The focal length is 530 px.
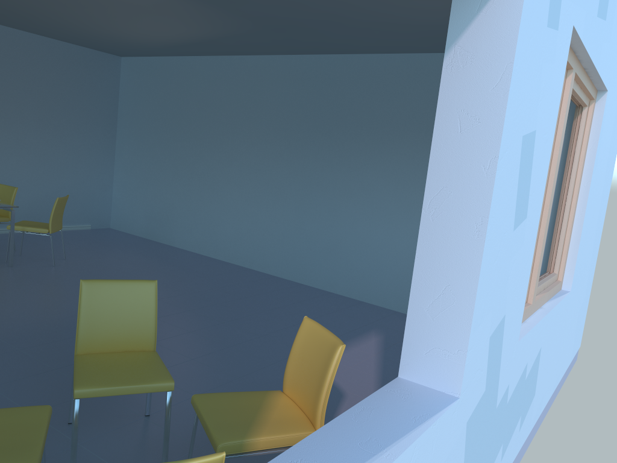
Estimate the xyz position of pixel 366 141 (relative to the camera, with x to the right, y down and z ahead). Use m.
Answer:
(0.59, -0.91, 5.45)

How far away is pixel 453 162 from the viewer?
1.56 meters

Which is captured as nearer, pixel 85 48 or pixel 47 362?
pixel 47 362

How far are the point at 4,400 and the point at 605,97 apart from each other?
378cm

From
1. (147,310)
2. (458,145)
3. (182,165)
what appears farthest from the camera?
(182,165)

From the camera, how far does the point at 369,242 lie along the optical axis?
211 inches

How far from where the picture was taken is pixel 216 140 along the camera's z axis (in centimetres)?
661

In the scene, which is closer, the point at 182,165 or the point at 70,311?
the point at 70,311

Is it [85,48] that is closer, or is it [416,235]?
[416,235]

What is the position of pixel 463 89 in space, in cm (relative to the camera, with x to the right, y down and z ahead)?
(44, -41, 153)

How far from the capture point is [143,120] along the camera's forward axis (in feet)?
24.5

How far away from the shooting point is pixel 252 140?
6.25 meters

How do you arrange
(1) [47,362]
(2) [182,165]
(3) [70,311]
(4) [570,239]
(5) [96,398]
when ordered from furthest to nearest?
1. (2) [182,165]
2. (3) [70,311]
3. (4) [570,239]
4. (1) [47,362]
5. (5) [96,398]

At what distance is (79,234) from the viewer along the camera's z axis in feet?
23.7

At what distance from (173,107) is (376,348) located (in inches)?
179

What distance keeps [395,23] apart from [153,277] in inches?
130

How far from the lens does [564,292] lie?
11.1 feet

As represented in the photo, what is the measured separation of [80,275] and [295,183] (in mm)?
2383

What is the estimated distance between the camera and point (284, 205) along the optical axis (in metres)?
5.99

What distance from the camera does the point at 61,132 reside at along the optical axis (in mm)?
7136

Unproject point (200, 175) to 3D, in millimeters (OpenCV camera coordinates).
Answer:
(-1376, -709, 6799)

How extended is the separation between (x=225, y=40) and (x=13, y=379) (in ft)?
13.3

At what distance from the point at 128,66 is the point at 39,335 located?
202 inches
